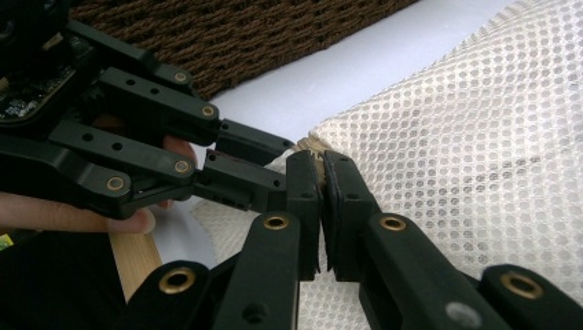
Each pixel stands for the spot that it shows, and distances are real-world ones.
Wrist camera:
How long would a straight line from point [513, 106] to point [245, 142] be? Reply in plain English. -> As the crow flies, point [513, 106] to point [245, 142] is 10.4 cm.
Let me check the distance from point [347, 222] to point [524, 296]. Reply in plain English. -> Measured point to point, point [347, 222] and point [524, 296] are 3.7 cm apart.
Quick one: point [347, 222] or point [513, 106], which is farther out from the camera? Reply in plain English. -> Comparing how far point [513, 106] and point [347, 222] are from the camera, the farther is point [513, 106].
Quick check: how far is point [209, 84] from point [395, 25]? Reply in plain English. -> The 3D distance between point [209, 84] and point [395, 25] comes to 20.1 cm.
